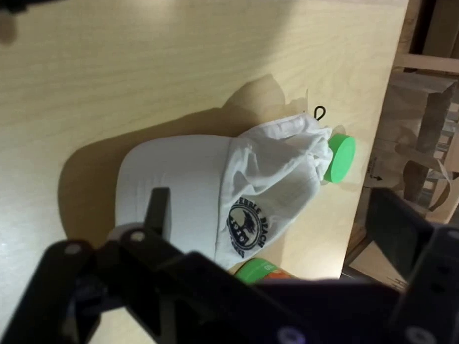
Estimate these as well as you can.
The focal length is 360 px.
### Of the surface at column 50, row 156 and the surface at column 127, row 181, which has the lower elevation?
The surface at column 50, row 156.

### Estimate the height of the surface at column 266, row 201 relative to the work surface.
About 0.05 m.

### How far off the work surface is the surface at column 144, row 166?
About 0.02 m.

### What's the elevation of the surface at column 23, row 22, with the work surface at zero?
About 0.00 m.

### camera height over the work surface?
About 0.20 m.

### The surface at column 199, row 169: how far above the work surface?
About 0.03 m.

